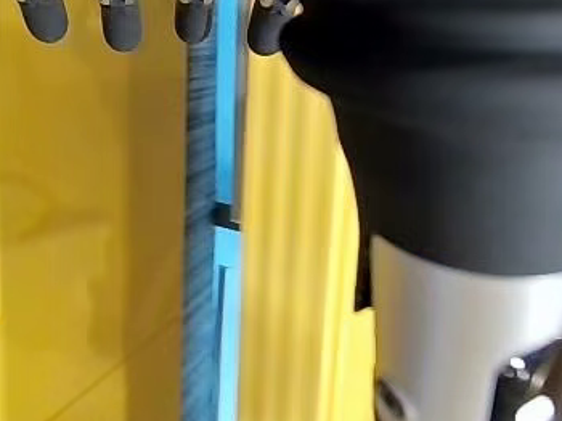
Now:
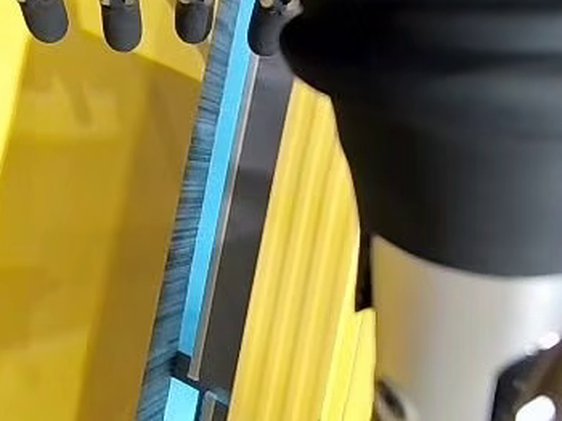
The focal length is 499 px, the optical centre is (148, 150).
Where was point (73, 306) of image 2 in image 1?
[98, 164]
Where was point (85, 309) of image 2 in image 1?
[112, 166]
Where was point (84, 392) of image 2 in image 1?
[128, 242]
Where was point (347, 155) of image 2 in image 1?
on the gripper
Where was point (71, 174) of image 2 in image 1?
hidden
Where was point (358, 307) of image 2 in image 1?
on the gripper
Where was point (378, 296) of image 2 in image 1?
on the gripper
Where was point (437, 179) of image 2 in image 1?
on the gripper
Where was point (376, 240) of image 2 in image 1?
on the gripper
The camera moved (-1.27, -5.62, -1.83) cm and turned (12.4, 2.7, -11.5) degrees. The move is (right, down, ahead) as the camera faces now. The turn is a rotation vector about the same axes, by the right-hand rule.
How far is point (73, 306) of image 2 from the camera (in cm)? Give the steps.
Same point in image 1: (98, 164)
Lens distortion: small
Without the rotation = (98, 164) rotated by (-12.4, -2.7, 11.5) degrees = (60, 261)
Parallax in y = 261 - 306 = -45 px
Pixels from centre = 261 - 150 = 111 px
Depth = (focal length · move down - pixels from centre · move ahead) / parallax = (499 · (-5.62) - 111 · (-1.83)) / (-45) = (-2804.38 - (-203.13)) / (-45) = -2601.25 / (-45) = 57.8 cm
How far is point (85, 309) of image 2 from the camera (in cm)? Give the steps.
Same point in image 1: (112, 166)
Lens distortion: small
Without the rotation = (112, 166) rotated by (-12.4, -2.7, 11.5) degrees = (73, 266)
Parallax in y = 266 - 309 = -43 px
Pixels from centre = 266 - 150 = 116 px
Depth = (focal length · move down - pixels from centre · move ahead) / parallax = (499 · (-5.62) - 116 · (-1.83)) / (-43) = (-2804.38 - (-212.28)) / (-43) = -2592.1 / (-43) = 60.3 cm
